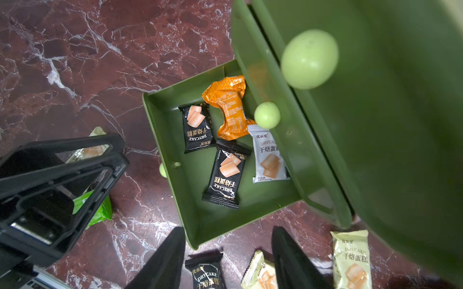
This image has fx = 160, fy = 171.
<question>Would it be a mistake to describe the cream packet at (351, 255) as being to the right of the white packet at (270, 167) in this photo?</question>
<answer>no</answer>
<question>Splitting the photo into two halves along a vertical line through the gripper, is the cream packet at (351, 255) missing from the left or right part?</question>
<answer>left</answer>
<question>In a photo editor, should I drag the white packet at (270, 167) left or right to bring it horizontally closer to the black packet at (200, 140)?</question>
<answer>left</answer>
